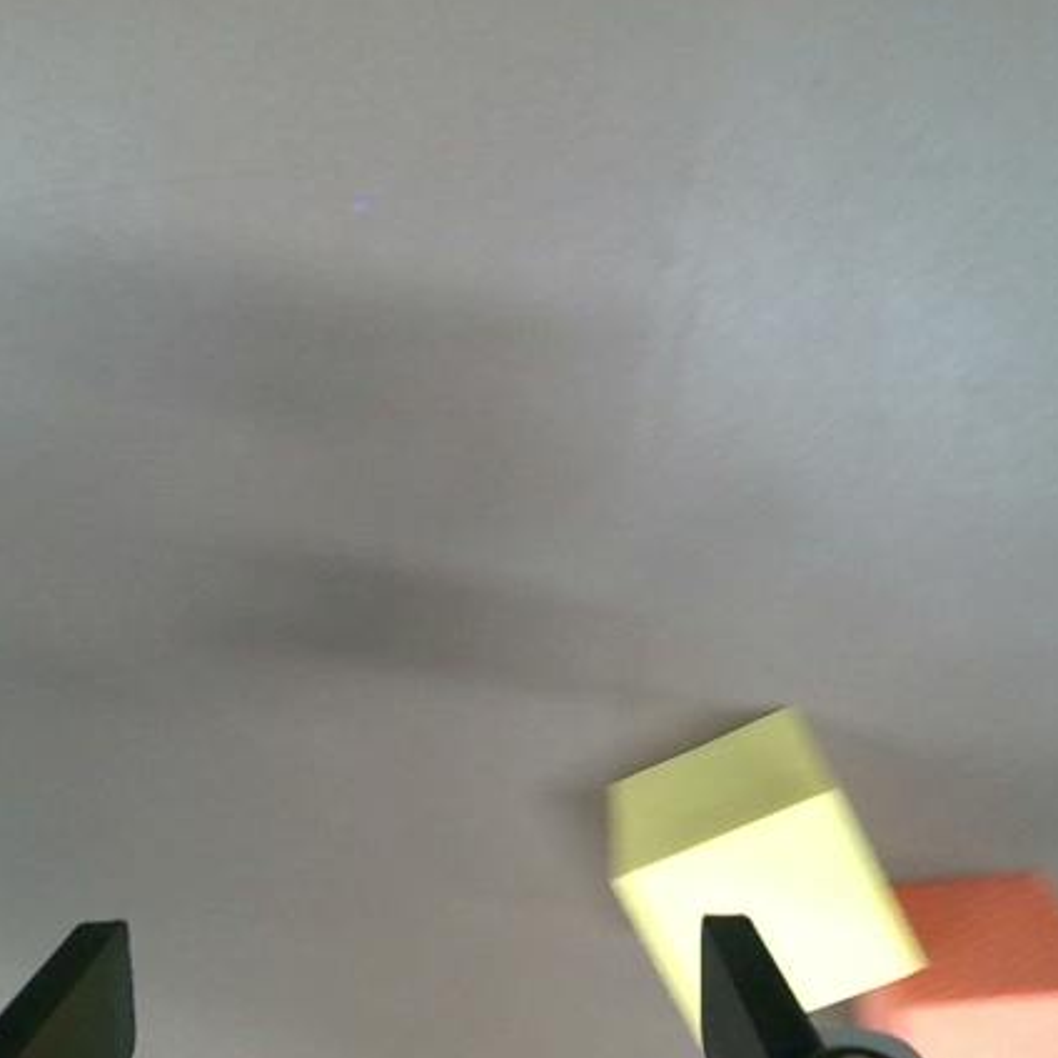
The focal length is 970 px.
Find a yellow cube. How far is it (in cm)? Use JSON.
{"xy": [754, 864], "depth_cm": 26.5}
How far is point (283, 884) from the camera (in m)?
0.35
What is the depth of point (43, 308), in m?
0.30
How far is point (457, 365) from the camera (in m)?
0.29
